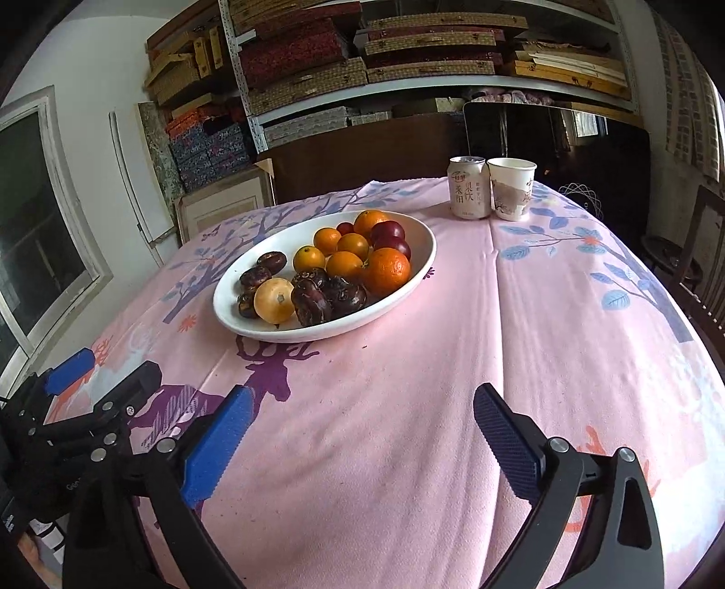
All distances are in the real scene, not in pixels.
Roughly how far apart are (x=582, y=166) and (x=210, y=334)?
133.7 cm

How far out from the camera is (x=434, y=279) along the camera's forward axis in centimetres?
28.0

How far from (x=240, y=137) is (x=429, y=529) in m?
1.537

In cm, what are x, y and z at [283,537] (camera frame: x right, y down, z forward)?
(-4.7, 13.2, 11.7)

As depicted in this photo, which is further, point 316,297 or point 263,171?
point 263,171

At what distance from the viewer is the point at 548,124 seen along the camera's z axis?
2.374ft

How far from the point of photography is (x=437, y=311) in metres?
0.242

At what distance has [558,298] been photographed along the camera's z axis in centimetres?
20.9

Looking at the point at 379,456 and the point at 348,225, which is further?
the point at 348,225

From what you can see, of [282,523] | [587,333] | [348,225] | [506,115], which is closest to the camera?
[282,523]

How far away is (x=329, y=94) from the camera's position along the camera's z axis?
2.957 ft

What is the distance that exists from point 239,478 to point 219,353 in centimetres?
14.1

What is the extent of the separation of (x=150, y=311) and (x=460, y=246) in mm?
485

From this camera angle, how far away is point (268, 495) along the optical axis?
0.140 metres

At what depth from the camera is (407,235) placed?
327 mm

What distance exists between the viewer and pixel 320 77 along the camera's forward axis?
0.840 metres

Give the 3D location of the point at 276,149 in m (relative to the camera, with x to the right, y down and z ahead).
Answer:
(-0.398, -0.722, 1.074)
